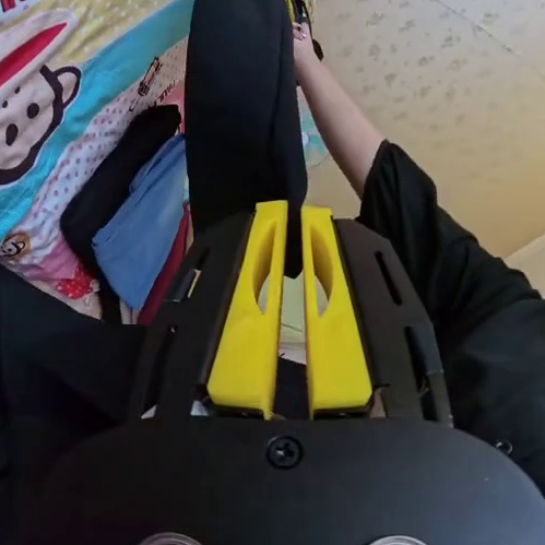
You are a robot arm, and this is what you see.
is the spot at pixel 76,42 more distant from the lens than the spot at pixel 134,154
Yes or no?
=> no
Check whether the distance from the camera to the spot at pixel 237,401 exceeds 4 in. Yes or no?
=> no
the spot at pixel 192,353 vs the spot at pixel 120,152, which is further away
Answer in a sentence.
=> Between the spot at pixel 192,353 and the spot at pixel 120,152, the more distant from the lens is the spot at pixel 120,152.
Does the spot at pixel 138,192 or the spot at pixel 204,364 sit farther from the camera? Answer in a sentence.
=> Depth comparison of the spot at pixel 138,192 and the spot at pixel 204,364: the farther is the spot at pixel 138,192.
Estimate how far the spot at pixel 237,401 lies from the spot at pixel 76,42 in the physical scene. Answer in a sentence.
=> The vector from the spot at pixel 76,42 to the spot at pixel 237,401 has a length of 14.6 in.
